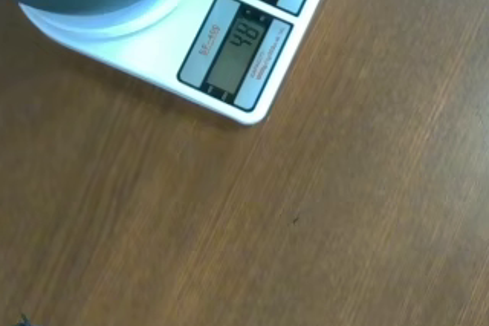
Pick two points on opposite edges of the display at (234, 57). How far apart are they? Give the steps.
Actual span ~ 5.1 cm
Edges: (220, 87), (253, 20)
Span in the image = sqrt((253 - 220)**2 + (87 - 20)**2) = 75 px
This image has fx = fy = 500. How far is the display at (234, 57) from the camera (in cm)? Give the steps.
Depth = focal length * actual span / span in the image = 500 * 5.1 / 75 = 34.0 cm
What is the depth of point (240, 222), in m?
0.330
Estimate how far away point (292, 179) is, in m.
0.332
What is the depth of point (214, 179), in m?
0.336
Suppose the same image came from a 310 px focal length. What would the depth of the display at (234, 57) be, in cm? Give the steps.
Depth = focal length * actual span / span in the image = 310 * 5.1 / 75 = 21.1 cm
